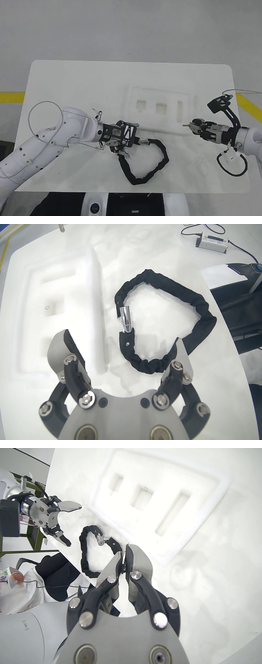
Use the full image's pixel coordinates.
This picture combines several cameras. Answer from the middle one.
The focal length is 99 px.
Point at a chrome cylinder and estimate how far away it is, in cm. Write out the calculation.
Pixel: (126, 319)
Edge pixels: (124, 306), (128, 332)
Span in pixels = √((128 - 124)² + (332 - 306)²) = 26 px
Real span ≈ 5.0 cm
Distance = focal length × real span / span in pixels = 99 × 5.0 / 26 = 19.0 cm
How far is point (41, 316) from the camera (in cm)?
22.2
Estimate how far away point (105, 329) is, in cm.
22.5
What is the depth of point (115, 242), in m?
0.280
